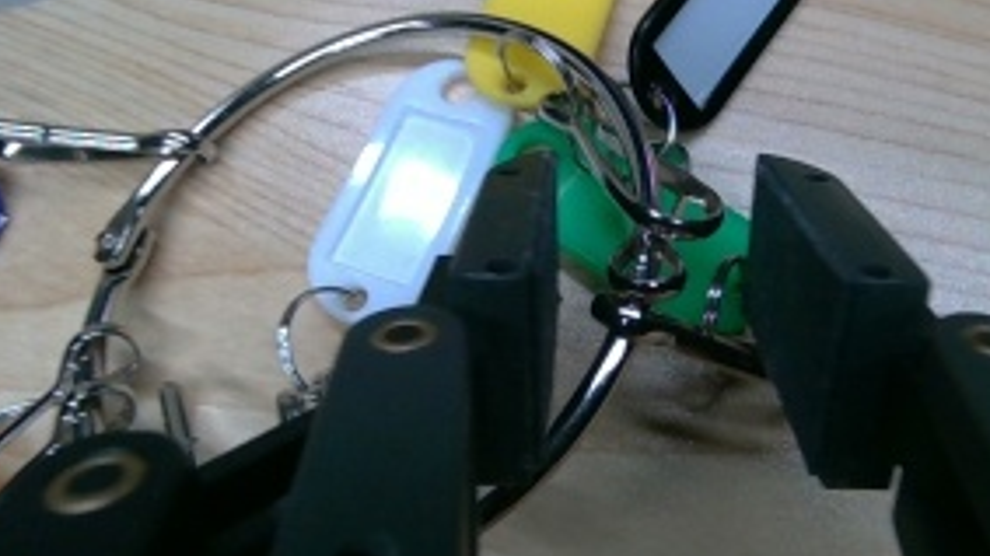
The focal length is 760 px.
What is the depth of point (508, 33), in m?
0.123
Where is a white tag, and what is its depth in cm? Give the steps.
Location: (397, 218)
Edge pixels: (340, 320), (467, 90)
Size in the image = sqrt((467 - 340)**2 + (320 - 90)**2) = 263 px
Actual size ~ 4.3 cm
Depth = focal length * actual size / size in the image = 760 * 4.3 / 263 = 12.4 cm
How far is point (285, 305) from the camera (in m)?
0.118
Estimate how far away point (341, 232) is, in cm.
12.0
